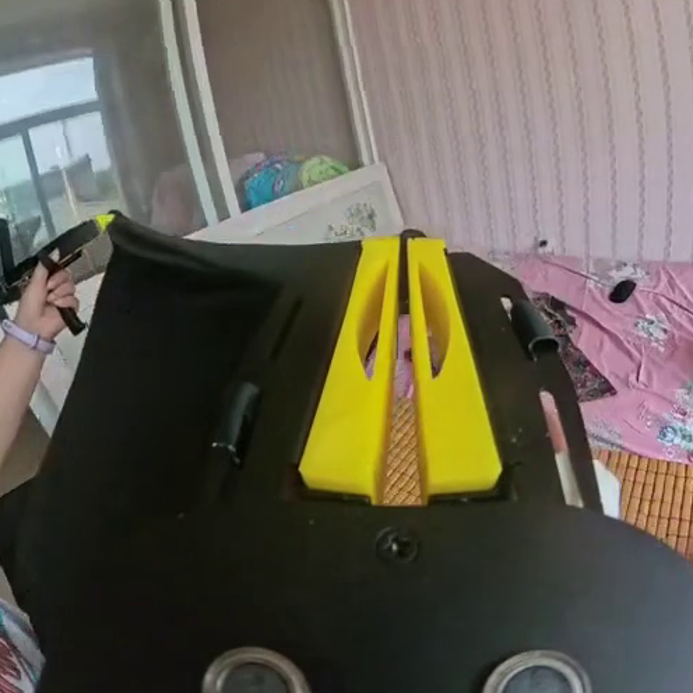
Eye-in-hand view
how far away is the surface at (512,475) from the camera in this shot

approximately 0.06 metres

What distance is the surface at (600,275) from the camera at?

approximately 1.44 metres

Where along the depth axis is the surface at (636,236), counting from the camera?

approximately 1.39 metres

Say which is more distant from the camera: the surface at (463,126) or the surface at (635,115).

the surface at (463,126)

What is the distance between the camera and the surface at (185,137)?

approximately 1.35 metres

